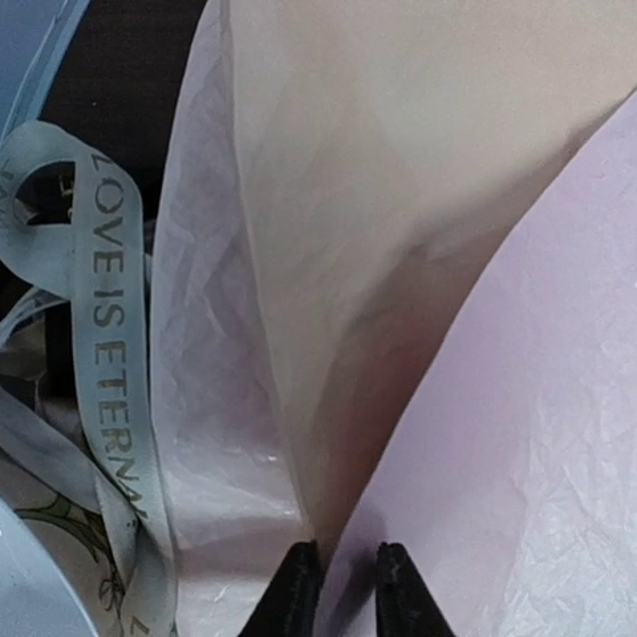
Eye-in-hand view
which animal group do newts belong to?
Newts are amphibians.
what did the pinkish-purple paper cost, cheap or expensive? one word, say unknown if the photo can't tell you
Unknown
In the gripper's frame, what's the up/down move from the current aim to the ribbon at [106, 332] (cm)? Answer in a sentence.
From the hand camera's perspective, the ribbon at [106, 332] is offset from the gripper centerline by 3.3cm up.
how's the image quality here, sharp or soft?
A bit soft and grainy
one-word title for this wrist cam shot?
Wrapping
